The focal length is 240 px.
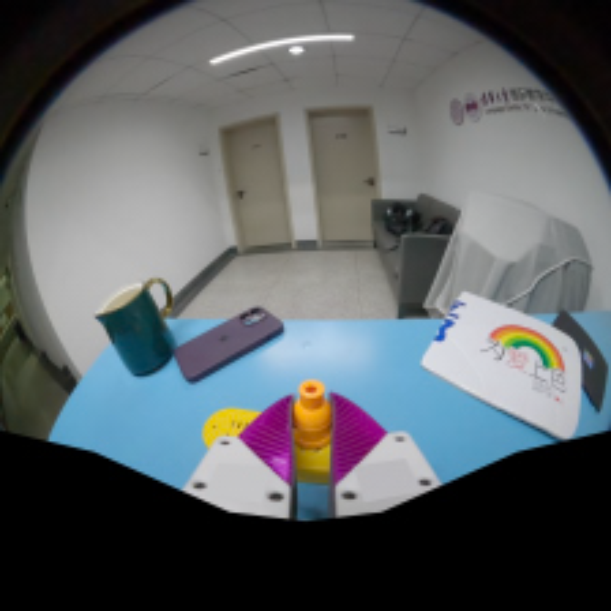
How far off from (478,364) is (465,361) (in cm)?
2.1

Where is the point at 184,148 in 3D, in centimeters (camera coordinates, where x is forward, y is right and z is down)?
(220.2, -152.6, -195.6)

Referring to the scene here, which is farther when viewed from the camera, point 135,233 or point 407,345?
point 135,233

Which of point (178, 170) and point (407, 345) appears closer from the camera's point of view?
point (407, 345)

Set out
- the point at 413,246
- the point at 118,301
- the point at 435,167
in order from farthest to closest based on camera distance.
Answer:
the point at 435,167, the point at 413,246, the point at 118,301

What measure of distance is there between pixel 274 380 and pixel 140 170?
2.463 m

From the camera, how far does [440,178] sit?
6.763ft

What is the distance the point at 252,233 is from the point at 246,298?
1728 millimetres

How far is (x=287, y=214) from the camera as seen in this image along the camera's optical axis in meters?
3.367

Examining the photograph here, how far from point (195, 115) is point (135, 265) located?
7.591ft

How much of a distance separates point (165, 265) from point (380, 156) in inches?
117.56

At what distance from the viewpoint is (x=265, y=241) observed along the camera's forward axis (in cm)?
367.4

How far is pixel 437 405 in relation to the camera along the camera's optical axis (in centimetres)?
21.4

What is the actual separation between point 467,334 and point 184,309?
2521mm

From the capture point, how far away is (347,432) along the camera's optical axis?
0.341 feet

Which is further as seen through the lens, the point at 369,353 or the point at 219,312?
the point at 219,312

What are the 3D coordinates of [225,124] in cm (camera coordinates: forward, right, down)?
(264.7, -121.8, -272.0)

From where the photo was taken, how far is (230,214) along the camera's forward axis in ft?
11.003

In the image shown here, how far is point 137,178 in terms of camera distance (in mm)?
1580

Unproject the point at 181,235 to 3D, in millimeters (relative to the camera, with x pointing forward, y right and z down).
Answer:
(2427, -1448, -801)

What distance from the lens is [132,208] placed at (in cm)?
160.1

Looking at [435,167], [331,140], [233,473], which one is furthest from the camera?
[331,140]

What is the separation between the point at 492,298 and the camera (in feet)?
1.810
